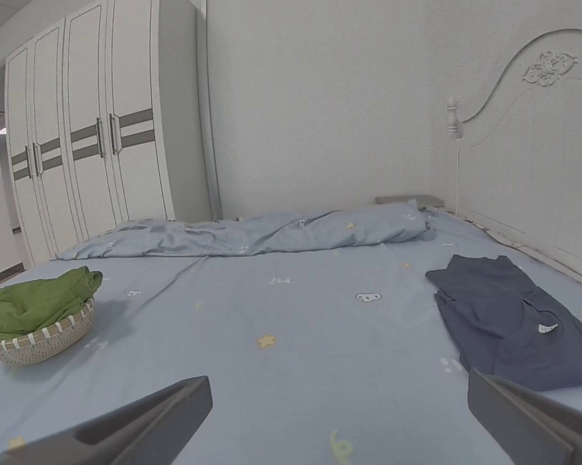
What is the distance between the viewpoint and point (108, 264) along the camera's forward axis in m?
0.97

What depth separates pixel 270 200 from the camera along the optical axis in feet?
6.47

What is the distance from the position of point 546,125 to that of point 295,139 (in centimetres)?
149.8

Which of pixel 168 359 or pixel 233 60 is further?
pixel 233 60

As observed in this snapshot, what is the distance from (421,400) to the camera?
0.28 meters

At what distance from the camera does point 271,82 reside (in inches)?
69.33

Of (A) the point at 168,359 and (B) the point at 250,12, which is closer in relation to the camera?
(A) the point at 168,359

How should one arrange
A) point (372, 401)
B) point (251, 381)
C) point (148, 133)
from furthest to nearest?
point (148, 133), point (251, 381), point (372, 401)

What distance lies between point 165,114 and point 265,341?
4.872 feet

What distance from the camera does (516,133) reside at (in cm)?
68.2

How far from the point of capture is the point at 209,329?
19.54 inches

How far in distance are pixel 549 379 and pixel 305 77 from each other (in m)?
1.96

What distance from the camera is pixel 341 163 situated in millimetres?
1826

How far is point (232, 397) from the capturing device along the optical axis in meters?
0.33

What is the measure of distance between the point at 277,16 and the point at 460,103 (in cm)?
137.7

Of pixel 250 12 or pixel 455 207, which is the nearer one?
pixel 455 207

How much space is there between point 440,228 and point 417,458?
90.6cm

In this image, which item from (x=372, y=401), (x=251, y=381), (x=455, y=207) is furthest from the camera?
(x=455, y=207)

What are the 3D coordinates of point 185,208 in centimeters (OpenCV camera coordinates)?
(-65.7, -15.1, 167.5)

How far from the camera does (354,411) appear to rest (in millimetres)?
281

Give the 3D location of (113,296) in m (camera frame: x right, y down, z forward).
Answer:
(-0.484, 0.165, 0.675)

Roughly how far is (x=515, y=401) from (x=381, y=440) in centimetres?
25.5

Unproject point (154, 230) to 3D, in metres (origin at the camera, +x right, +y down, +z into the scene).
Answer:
(-0.575, -0.012, 1.109)
